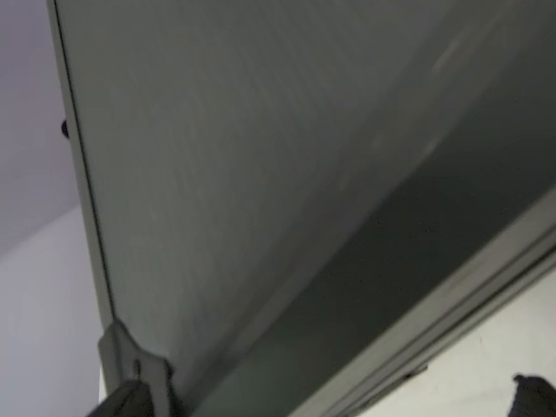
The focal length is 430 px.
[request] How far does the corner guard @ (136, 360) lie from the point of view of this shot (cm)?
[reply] 12.6cm.
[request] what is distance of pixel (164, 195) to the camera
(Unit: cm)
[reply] 11.6cm.
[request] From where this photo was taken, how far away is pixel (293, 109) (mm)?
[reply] 75mm.
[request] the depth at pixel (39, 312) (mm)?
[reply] 481mm.
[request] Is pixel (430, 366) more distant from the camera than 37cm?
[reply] No.
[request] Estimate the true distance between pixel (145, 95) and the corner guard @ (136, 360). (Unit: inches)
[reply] 2.7in.
